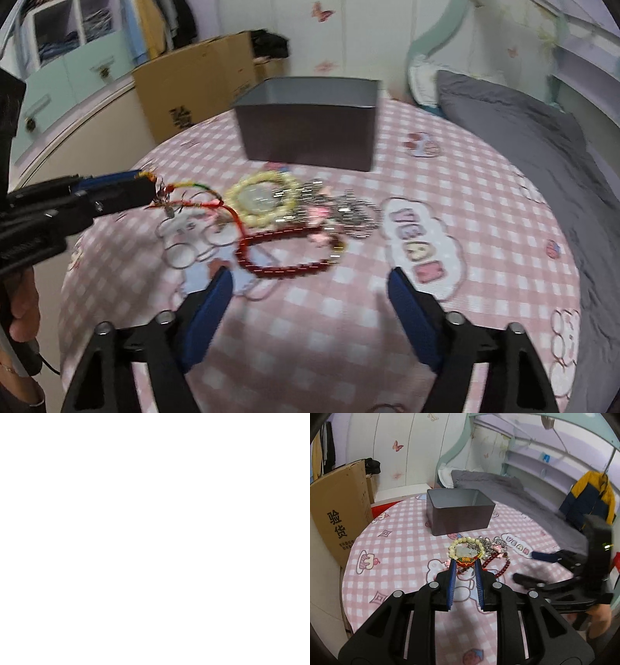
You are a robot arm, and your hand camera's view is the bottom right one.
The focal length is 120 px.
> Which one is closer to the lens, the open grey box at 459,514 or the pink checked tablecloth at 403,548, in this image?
the pink checked tablecloth
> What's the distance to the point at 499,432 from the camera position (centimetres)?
125.8 centimetres
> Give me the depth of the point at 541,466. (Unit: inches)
47.5 inches
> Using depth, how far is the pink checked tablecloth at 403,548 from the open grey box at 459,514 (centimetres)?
12.8 centimetres
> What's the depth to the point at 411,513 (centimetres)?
28.8 centimetres
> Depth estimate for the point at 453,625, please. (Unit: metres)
0.121 metres
